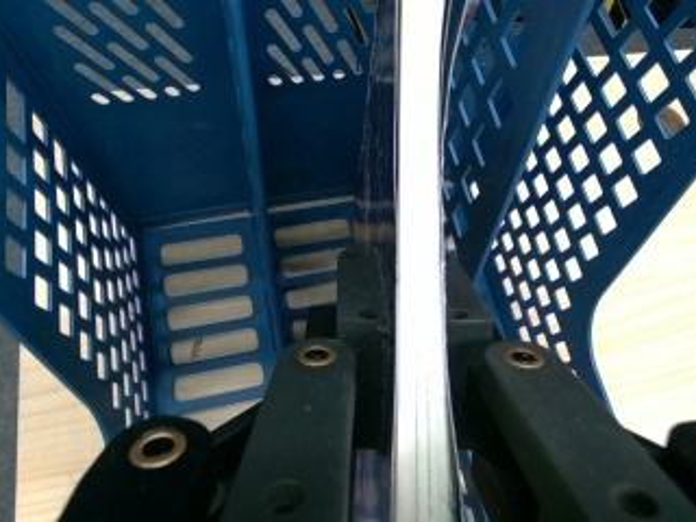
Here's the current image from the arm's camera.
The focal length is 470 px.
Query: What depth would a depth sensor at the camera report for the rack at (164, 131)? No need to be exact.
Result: about 254 millimeters
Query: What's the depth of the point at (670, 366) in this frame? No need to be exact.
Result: about 357 millimeters
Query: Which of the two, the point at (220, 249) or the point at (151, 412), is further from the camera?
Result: the point at (220, 249)
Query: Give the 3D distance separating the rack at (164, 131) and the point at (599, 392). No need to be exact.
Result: about 277 millimeters
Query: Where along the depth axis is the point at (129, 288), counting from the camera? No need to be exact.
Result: about 287 millimeters
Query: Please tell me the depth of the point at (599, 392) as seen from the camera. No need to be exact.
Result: about 258 millimeters
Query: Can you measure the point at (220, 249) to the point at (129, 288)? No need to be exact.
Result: about 76 millimeters
